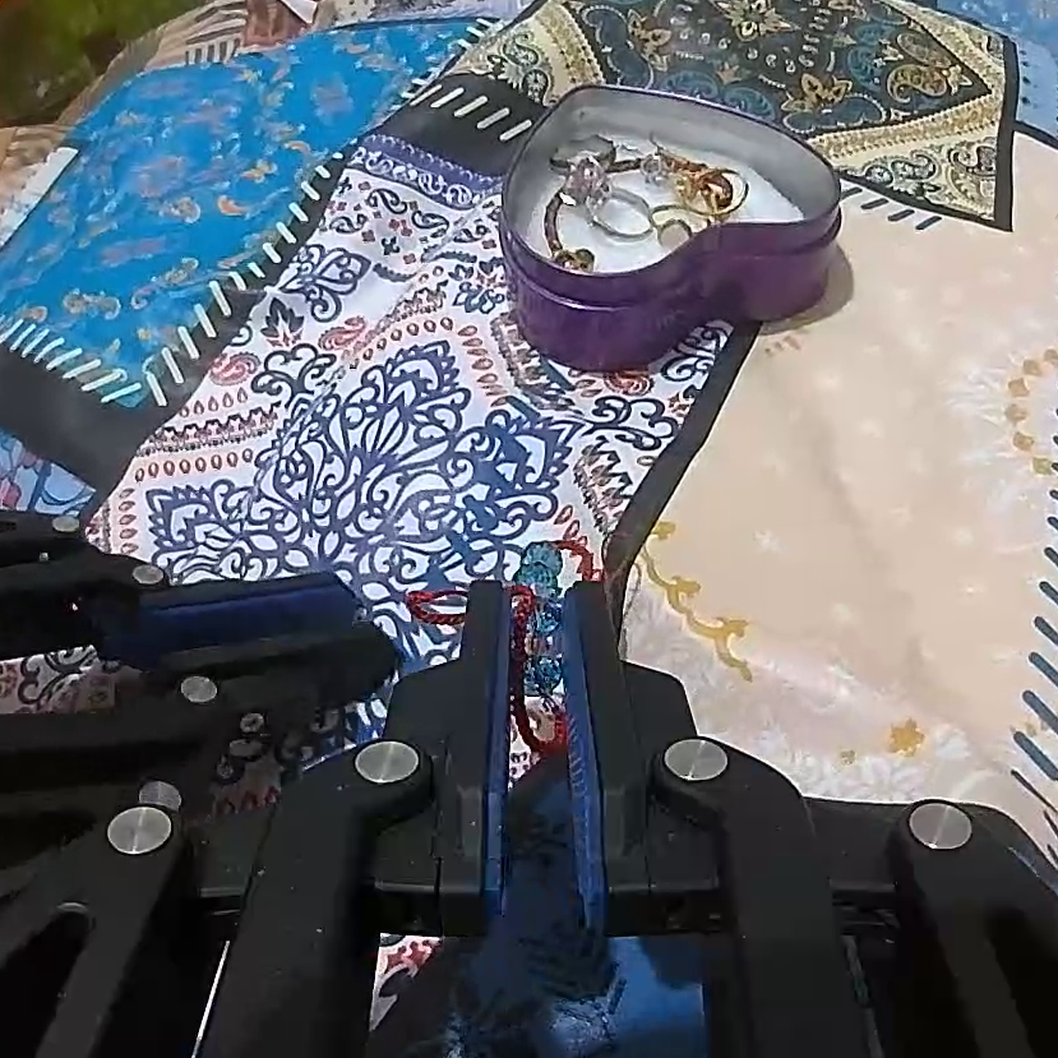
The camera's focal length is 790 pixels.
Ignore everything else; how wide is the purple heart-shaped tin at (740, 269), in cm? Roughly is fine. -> About 9 centimetres
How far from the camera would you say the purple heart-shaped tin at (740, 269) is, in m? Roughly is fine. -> About 0.21 metres
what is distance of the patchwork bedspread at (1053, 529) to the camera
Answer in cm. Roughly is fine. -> About 16 centimetres
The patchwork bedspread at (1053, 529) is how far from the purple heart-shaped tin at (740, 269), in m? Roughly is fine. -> About 0.11 metres
